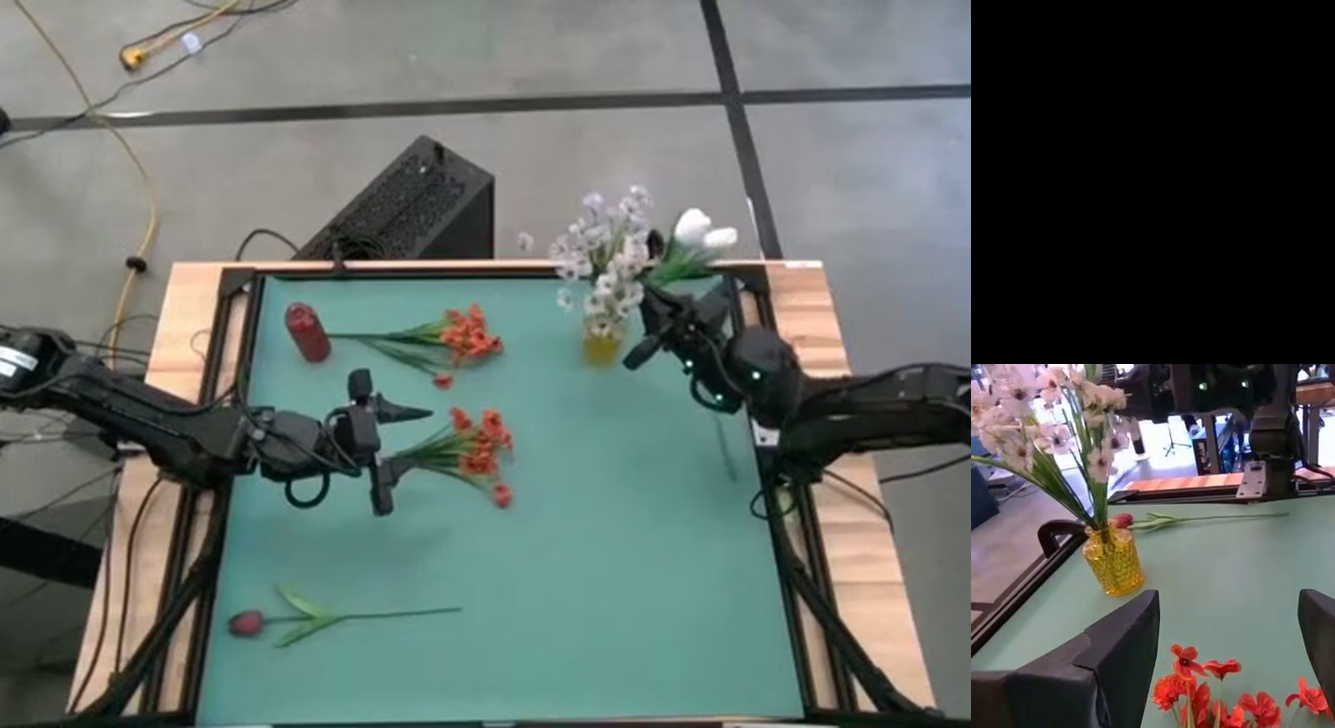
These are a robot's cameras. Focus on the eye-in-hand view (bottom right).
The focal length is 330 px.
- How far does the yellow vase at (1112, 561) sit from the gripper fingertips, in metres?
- 0.357 m.
